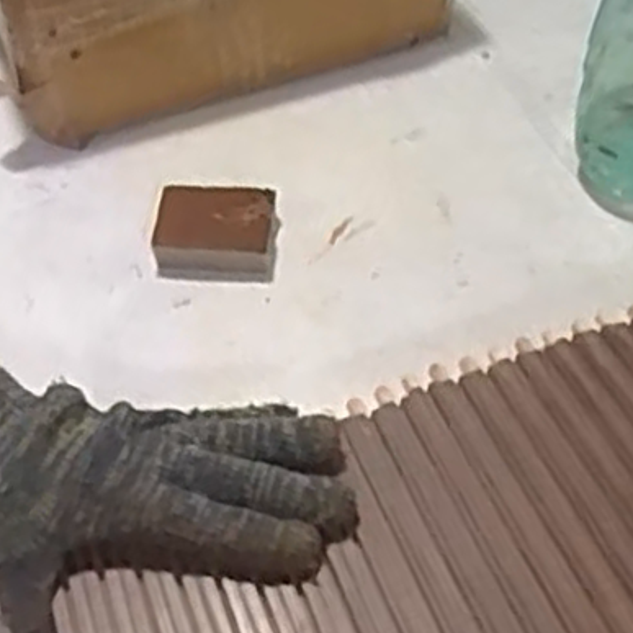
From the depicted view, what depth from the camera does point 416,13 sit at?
77.3 cm

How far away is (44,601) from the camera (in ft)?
1.47

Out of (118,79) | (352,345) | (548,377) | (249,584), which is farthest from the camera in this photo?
(118,79)

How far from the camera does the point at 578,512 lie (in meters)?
0.48

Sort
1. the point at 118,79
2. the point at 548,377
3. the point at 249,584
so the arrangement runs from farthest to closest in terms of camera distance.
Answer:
1. the point at 118,79
2. the point at 548,377
3. the point at 249,584

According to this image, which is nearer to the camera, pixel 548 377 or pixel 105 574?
pixel 105 574

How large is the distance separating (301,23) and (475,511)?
388 mm

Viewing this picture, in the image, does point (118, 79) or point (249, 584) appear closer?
point (249, 584)

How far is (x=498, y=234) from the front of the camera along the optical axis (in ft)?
2.16

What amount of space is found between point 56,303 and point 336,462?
0.754ft

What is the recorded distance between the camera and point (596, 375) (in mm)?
531

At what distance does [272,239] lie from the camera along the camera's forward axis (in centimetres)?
64.4

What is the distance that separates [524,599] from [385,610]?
56mm

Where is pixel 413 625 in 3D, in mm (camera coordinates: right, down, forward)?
(38, 123, 454)

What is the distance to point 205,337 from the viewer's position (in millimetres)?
613

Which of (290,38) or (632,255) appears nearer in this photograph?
(632,255)

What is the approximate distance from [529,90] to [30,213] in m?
0.35

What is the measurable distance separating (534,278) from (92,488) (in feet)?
0.99

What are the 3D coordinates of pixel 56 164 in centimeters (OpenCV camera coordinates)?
(-17.5, -10.2, 70.7)

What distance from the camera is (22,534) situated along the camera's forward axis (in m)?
0.44

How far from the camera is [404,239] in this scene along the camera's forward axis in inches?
26.02

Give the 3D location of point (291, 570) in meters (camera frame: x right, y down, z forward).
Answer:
(-0.011, 0.103, 0.455)

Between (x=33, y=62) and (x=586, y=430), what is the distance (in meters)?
0.41
